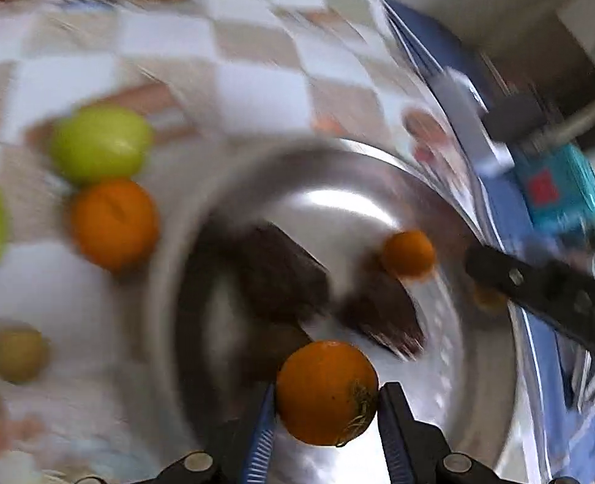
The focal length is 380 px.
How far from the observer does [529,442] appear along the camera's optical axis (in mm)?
244

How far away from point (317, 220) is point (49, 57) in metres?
0.208

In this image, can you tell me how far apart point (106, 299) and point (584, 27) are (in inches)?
26.39

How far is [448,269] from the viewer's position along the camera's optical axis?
0.258m

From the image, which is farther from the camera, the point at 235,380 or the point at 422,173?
the point at 422,173

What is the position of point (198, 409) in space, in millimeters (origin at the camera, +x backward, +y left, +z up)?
(-140, 42, -68)

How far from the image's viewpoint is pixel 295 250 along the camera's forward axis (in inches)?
7.22

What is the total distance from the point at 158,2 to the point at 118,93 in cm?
11.9

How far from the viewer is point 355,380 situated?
0.109 meters

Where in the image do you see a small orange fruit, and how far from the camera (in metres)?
(408, 254), 0.214 metres

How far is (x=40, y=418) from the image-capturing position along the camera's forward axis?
122mm

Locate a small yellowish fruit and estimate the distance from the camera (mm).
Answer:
[18, 353], 116 mm

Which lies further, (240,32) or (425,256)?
(240,32)

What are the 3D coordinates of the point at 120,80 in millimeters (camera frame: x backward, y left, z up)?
(-198, 108, 101)

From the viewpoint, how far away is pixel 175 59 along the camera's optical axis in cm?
22.1

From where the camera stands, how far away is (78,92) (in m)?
0.183

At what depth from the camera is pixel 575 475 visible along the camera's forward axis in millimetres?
261

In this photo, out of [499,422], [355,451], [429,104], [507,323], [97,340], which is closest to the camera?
[97,340]

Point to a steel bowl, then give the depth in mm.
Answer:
(475, 389), 228 mm

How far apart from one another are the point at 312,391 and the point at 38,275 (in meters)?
0.136
